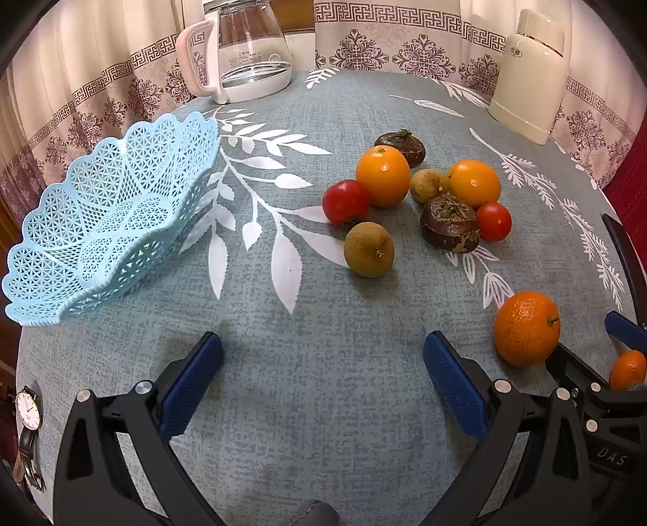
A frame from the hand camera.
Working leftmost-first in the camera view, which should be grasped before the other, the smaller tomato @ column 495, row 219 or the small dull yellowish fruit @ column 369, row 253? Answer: The small dull yellowish fruit
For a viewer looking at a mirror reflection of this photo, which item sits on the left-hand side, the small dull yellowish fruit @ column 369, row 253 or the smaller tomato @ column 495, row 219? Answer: The smaller tomato
